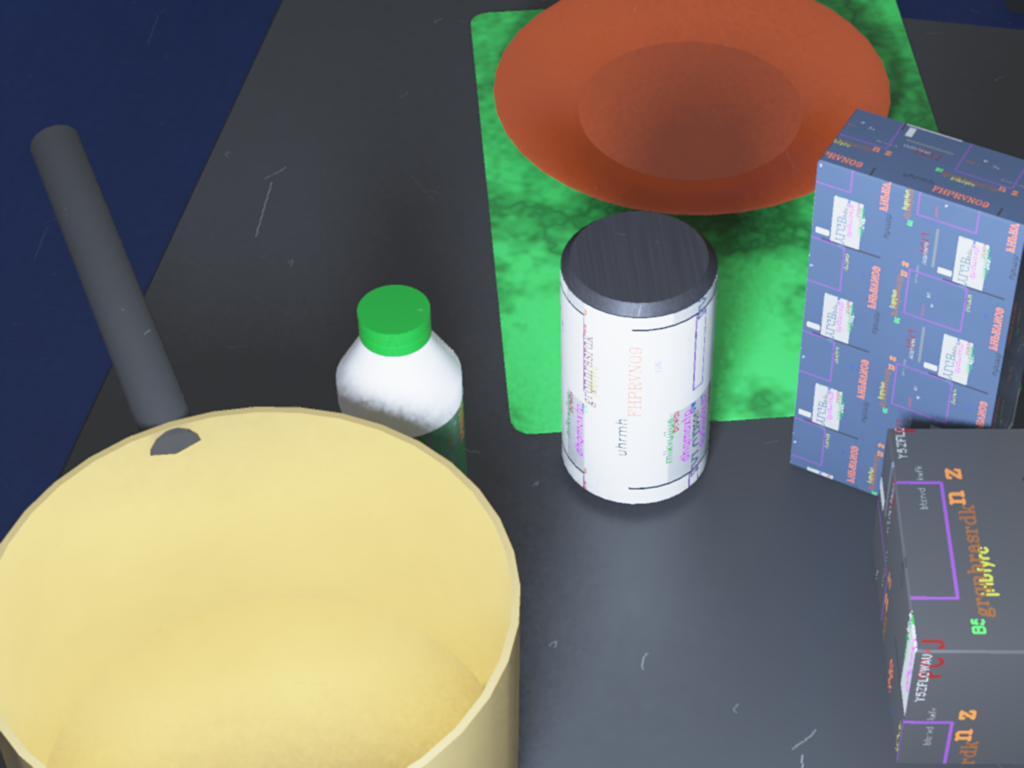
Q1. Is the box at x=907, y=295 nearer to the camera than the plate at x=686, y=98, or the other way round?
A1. The box

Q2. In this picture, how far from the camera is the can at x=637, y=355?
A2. 0.952 m

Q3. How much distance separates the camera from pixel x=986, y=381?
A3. 0.944 m

